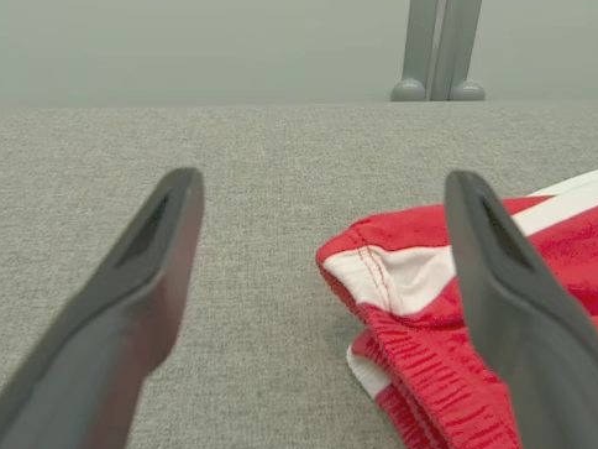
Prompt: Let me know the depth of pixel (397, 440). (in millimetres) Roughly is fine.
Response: 197mm.

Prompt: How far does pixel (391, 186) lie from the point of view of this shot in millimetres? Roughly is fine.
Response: The depth is 301mm.

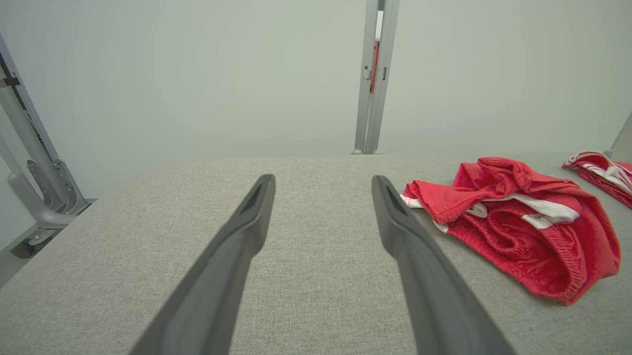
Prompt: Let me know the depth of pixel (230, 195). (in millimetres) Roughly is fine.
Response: 357mm.

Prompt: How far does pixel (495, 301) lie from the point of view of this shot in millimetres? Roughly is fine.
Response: The depth is 217mm.

